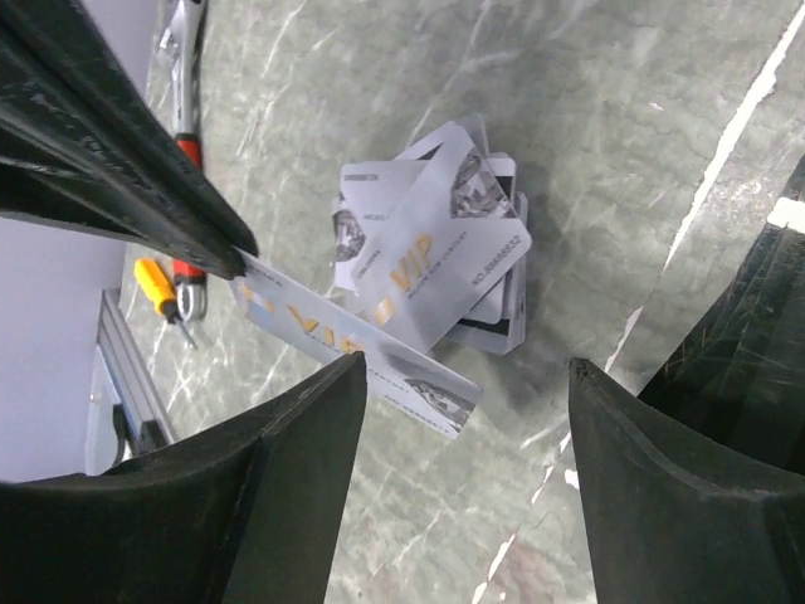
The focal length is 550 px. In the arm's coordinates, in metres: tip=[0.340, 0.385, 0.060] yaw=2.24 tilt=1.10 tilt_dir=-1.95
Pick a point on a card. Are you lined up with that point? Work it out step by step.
Card: pixel (450, 239)
Spot straight below the gripper: (563, 357)
Gap right in the picture ≈ -0.033 m
Gap up in the picture ≈ 0.040 m
Picture right, in the arm's axes = (cos(yaw), sin(yaw)) = (cos(2.24), sin(2.24)) = (-0.620, 0.784)
Picture up, in the arm's axes = (-sin(yaw), cos(yaw)) = (-0.784, -0.620)
Move = gap right × picture right + gap up × picture up = -0.033 × (-0.620, 0.784) + 0.040 × (-0.784, -0.620) = (-0.011, -0.051) m
Goal = tip + move = (0.340, 0.385) + (-0.011, -0.051) = (0.329, 0.334) m
Length of the move = √((-0.011)² + (-0.051)²) = 0.052 m
Lined up (within 0.02 m)? 0.052 ≥ 0.02, so no
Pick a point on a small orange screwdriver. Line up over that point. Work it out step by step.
Small orange screwdriver: pixel (151, 277)
Spot straight below the gripper: (563, 357)
Gap right in the picture ≈ -0.400 m
Gap up in the picture ≈ 0.042 m
Picture right, in the arm's axes = (cos(yaw), sin(yaw)) = (cos(2.24), sin(2.24)) = (-0.620, 0.784)
Picture up, in the arm's axes = (-sin(yaw), cos(yaw)) = (-0.784, -0.620)
Move = gap right × picture right + gap up × picture up = -0.400 × (-0.620, 0.784) + 0.042 × (-0.784, -0.620) = (0.215, -0.340) m
Goal = tip + move = (0.340, 0.385) + (0.215, -0.340) = (0.555, 0.045) m
Length of the move = √(0.215² + (-0.340)²) = 0.402 m
Lined up to begin with (within 0.02 m)? 0.402 ≥ 0.02, so no
